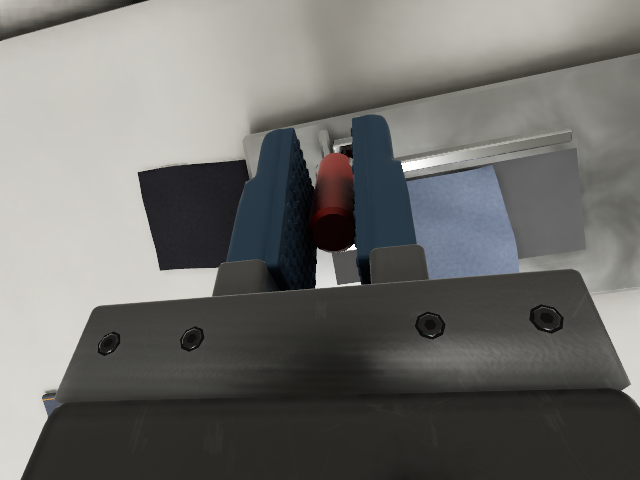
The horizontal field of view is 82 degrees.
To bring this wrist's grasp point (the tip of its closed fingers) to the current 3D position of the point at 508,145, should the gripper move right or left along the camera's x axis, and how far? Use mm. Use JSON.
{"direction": "right", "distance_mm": 112}

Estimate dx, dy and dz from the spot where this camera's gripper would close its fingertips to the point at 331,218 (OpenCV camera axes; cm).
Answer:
(-0.1, 1.9, -2.5)

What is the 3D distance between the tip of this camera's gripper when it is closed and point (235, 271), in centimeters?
6.1

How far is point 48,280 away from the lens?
0.389 meters

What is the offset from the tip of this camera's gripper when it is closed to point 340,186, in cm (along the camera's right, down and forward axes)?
(0.2, 0.8, -1.0)

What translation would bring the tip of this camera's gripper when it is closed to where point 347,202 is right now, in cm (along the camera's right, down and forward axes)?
(0.4, 1.4, -2.0)

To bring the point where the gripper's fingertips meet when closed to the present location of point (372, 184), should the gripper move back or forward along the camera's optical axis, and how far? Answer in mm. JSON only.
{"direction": "back", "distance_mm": 37}

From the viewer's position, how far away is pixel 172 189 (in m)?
0.356

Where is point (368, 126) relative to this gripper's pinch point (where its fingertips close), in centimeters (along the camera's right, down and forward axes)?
(0.9, -0.7, -2.2)

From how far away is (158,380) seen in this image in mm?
66

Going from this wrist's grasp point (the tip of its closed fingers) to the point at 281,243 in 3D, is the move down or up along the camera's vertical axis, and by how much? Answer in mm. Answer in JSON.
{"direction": "down", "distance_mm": 26}

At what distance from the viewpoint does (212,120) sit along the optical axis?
34.4 cm

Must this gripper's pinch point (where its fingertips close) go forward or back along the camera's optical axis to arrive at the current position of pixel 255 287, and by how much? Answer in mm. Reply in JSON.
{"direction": "back", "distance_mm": 49}

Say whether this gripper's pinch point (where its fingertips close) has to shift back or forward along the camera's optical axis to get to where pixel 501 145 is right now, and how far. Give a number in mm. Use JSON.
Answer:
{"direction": "forward", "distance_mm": 100}

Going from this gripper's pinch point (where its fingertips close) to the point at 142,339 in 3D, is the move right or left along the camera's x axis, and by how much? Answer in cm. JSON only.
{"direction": "left", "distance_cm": 3.9}

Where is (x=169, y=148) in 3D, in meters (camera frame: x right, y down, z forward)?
(-0.143, -0.087, 0.353)

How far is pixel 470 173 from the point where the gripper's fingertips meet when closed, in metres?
0.202

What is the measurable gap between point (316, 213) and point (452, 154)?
16.1 cm
